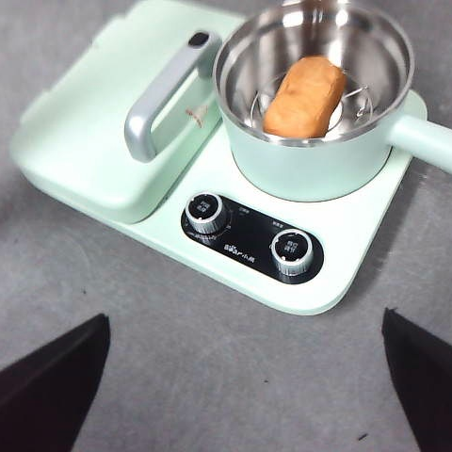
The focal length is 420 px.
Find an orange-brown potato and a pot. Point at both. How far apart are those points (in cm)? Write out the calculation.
Orange-brown potato: pixel (304, 95), depth ≈ 32.7 cm
Pot: pixel (314, 169), depth ≈ 33.6 cm
Difference in the image plane ≈ 5.6 cm
Depth difference = 33.6 - 32.7 = 0.9 cm
Total distance = √(difference in the image plane² + depth difference²) = √(5.6² + 0.9²) = 5.7 cm
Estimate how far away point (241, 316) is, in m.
0.395
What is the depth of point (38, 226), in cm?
47.1
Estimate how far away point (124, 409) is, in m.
0.368
